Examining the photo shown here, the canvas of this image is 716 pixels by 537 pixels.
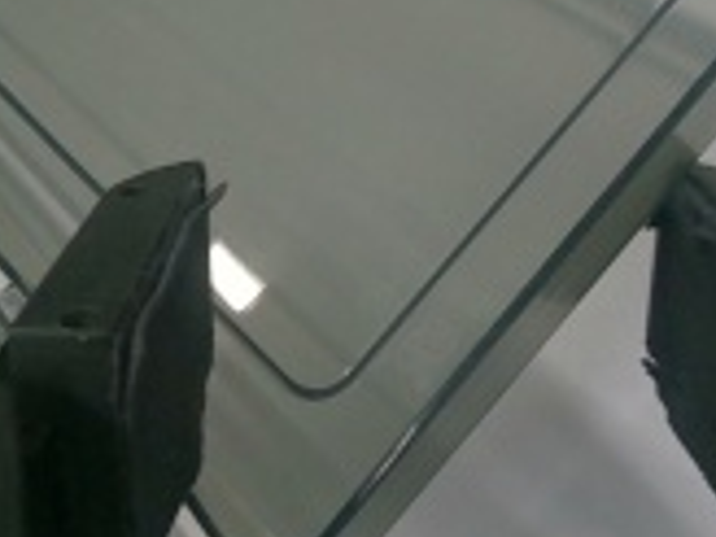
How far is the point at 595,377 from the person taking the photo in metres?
0.130

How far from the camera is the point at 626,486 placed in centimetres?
12.2

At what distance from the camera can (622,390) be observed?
0.128 metres

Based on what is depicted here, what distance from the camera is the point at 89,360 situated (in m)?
0.067

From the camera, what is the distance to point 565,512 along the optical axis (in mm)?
122

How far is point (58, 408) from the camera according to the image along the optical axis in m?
0.068

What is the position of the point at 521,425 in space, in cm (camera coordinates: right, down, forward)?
(2.2, 2.1, 12.8)

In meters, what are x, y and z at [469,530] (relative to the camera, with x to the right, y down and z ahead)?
(0.014, 0.033, 0.122)

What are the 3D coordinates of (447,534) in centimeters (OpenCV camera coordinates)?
(1.1, 3.3, 12.3)

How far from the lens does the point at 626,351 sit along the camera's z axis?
131 millimetres

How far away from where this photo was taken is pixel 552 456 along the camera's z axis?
0.125m

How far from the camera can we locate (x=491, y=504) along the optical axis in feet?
0.405
